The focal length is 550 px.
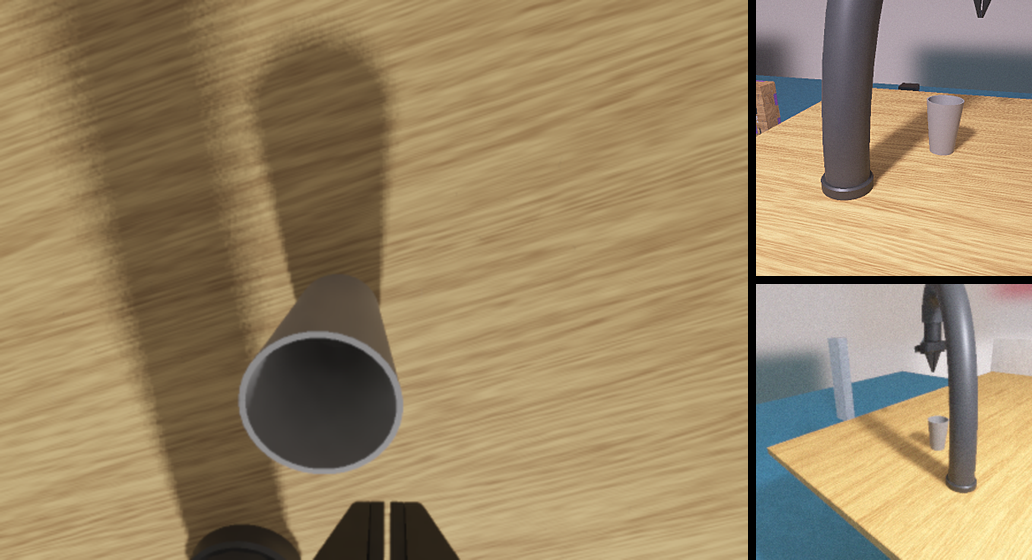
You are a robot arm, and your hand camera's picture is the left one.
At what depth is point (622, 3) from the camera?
30.2cm

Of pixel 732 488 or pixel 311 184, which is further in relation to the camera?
pixel 732 488

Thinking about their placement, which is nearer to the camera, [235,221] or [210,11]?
[210,11]

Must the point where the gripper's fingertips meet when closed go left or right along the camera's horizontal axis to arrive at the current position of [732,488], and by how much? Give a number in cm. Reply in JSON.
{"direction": "right", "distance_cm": 26.3}

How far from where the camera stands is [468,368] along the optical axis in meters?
0.376

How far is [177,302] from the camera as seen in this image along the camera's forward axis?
0.363 meters

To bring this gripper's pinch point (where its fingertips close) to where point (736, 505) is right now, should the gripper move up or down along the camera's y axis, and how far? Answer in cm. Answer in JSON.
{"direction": "down", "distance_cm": 13.4}

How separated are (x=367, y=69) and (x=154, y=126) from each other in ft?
0.428

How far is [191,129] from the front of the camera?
0.326m

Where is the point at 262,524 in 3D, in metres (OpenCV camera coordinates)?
(-0.086, 0.188, 0.422)

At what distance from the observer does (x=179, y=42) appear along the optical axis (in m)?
0.311

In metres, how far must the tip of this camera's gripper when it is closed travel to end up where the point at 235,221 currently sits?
0.285

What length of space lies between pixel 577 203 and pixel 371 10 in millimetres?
166

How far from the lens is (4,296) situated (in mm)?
363

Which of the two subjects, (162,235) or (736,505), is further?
(736,505)

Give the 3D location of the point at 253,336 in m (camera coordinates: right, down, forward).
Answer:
(-0.081, 0.038, 0.370)

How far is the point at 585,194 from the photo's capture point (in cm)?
33.6

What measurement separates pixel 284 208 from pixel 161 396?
164 mm

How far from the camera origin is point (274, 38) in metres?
0.310

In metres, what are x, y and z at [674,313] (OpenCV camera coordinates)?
(0.197, 0.022, 0.361)

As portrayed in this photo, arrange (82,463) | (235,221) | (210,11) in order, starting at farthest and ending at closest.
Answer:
(82,463) → (235,221) → (210,11)

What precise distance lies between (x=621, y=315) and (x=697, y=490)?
6.29 inches

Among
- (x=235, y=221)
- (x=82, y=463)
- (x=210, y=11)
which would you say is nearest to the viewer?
(x=210, y=11)

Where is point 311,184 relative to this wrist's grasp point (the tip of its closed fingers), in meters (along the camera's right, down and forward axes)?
(-0.040, -0.094, 0.253)

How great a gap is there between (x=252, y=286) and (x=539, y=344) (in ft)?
0.641

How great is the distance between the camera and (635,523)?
16.44 inches

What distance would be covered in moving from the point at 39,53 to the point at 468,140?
0.826 ft
